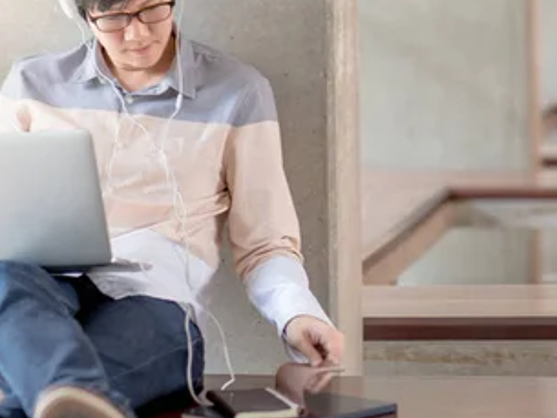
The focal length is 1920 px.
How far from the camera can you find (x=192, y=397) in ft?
10.2

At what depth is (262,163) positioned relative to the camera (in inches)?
129

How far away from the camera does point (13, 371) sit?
2.73 m

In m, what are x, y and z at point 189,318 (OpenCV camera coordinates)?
(-0.15, 0.18, 3.17)

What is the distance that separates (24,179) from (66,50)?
56cm

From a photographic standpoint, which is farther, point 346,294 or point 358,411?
point 346,294

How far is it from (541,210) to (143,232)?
3.37 meters

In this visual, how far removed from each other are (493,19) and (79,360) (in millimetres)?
4546

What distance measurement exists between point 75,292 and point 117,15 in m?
0.45

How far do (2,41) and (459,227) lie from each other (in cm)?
319

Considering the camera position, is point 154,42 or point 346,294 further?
point 346,294

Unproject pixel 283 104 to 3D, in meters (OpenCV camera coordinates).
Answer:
(0.01, -0.19, 3.50)

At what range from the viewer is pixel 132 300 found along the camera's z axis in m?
3.11

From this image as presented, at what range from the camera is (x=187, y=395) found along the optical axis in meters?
3.15

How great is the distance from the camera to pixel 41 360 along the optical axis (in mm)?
2703

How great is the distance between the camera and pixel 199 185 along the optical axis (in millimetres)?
3256

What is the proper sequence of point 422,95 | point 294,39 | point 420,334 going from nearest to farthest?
point 294,39 → point 420,334 → point 422,95

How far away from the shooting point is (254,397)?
3072mm

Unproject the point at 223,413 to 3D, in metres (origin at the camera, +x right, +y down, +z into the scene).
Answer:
(-0.09, 0.32, 3.02)

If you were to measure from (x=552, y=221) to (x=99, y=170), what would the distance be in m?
3.44

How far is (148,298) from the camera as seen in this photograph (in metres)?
3.13

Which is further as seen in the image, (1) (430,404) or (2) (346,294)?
(2) (346,294)

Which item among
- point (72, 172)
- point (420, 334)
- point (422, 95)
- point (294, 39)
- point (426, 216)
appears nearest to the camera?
point (72, 172)
